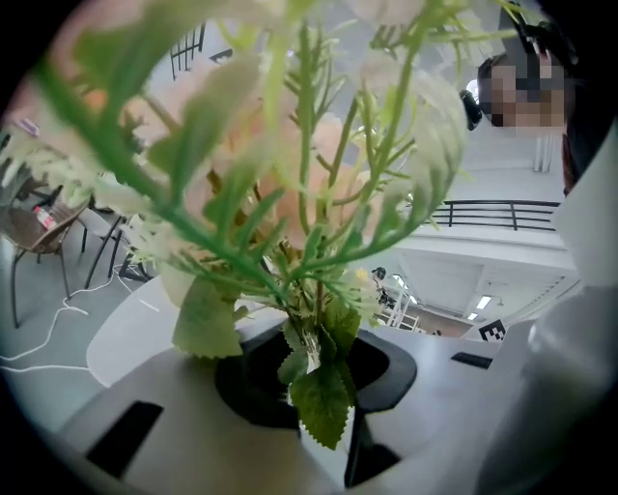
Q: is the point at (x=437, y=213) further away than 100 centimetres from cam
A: yes
